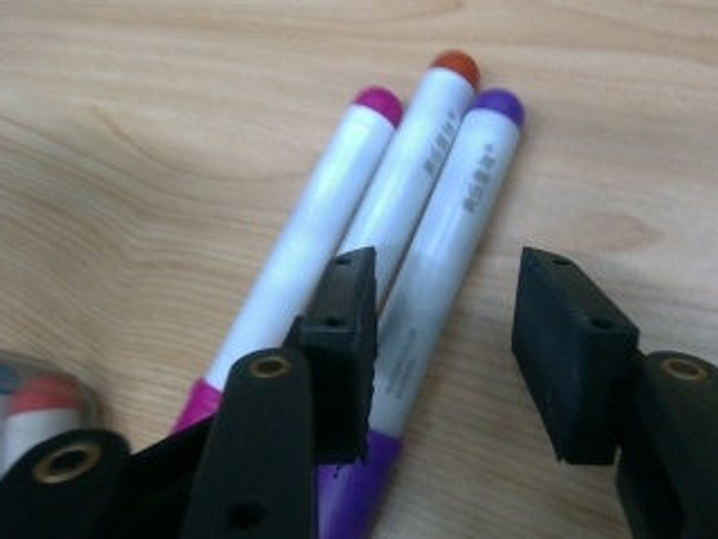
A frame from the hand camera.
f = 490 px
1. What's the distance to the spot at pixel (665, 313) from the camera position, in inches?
4.2 in
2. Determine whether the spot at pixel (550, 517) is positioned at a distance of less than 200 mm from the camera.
yep
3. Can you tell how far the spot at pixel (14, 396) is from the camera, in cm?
13.4 cm
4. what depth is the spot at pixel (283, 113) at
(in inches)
6.2 in
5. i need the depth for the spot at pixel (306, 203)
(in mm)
128 mm
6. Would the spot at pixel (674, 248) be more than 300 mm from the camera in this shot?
nope
